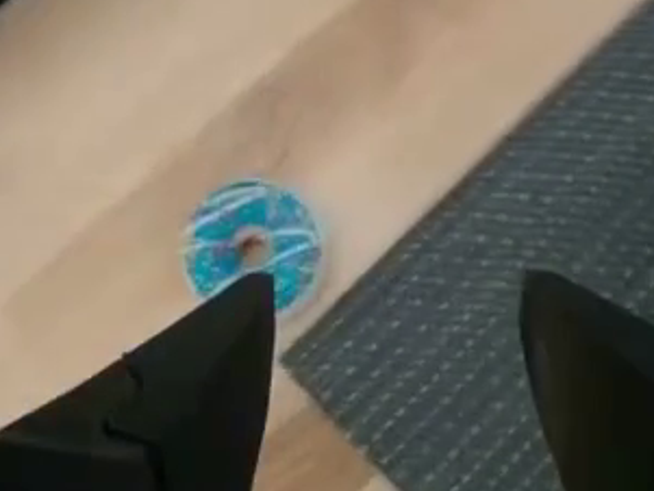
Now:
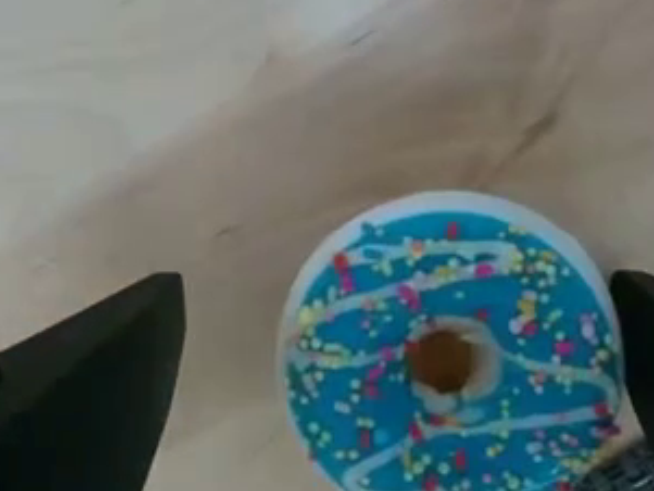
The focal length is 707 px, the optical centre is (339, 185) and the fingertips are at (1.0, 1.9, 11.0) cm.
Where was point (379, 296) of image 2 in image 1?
[216, 216]
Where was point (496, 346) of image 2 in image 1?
[268, 233]
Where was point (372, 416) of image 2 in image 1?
[219, 266]
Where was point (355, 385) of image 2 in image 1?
[210, 254]
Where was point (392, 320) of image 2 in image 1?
[224, 225]
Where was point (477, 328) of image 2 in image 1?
[258, 223]
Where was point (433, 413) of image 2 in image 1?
[248, 265]
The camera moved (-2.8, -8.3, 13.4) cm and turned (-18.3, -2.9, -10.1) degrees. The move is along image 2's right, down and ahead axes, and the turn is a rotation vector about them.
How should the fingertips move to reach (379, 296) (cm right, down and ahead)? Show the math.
Same point in image 1: (216, 216)
Lens distortion: small
Corrected for the turn = (216, 216) rotated by (18.3, 2.9, 10.1) degrees = (265, -33)
Parallax in y = -33 - 296 = -329 px
Pixels from centre = -33 - 185 = -218 px
Depth = (focal length * move down - pixels from centre * move ahead) / parallax = (707 * (-8.3) - (-218) * 13.4) / (-329) = (-5868.1 - (-2921.2)) / (-329) = -2946.9 / (-329) = 9.0 cm
Right of the camera = (x - centre x) * depth / focal length = (379 - 339) * 9.0 / 707 = 0.5 cm
Down from the camera = (y - centre y) * depth / focal length = (296 - 185) * 9.0 / 707 = 1.4 cm
From the fingertips = (right, down, depth) - fingertips = (0.5, 1.4, 9.0) - (1.0, 1.9, 11.0) = (-0.5, -0.5, -2.0) cm
Between the fingers? maybe
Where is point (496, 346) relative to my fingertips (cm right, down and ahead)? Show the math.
Same point in image 1: (268, 233)
Lens distortion: small
Corrected for the turn = (268, 233) rotated by (18.3, 2.9, 10.1) degrees = (315, -6)
Parallax in y = -6 - 346 = -352 px
Pixels from centre = -6 - 185 = -191 px
Depth = (focal length * move down - pixels from centre * move ahead) / parallax = (707 * (-8.3) - (-191) * 13.4) / (-352) = (-5868.1 - (-2559.4)) / (-352) = -3308.7 / (-352) = 9.4 cm
Right of the camera = (x - centre x) * depth / focal length = (496 - 339) * 9.4 / 707 = 2.1 cm
Down from the camera = (y - centre y) * depth / focal length = (346 - 185) * 9.4 / 707 = 2.1 cm
From the fingertips = (right, down, depth) - fingertips = (2.1, 2.1, 9.4) - (1.0, 1.9, 11.0) = (1.1, 0.2, -1.6) cm
Between the fingers? yes
